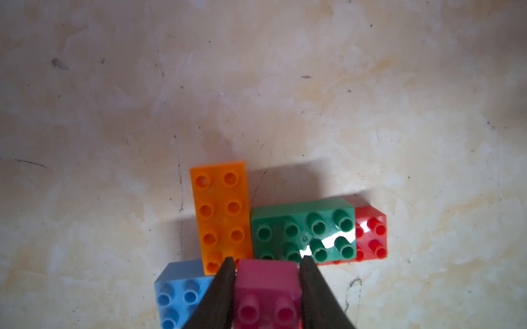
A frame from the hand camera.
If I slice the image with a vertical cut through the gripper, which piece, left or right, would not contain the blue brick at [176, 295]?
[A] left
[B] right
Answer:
[B]
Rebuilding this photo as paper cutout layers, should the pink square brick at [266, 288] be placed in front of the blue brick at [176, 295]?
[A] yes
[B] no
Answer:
[A]
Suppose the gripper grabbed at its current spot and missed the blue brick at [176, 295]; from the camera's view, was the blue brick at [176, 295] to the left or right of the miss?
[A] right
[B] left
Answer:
[B]
